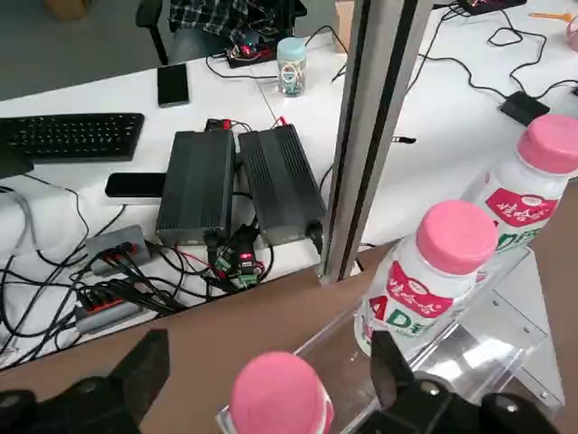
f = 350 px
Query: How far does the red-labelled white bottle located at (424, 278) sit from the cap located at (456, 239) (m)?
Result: 0.033 metres
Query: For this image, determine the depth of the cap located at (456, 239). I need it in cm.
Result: 18.8 centimetres
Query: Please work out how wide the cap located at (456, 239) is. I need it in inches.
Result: 1.6 inches
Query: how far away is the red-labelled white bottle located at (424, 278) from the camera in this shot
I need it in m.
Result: 0.209 metres
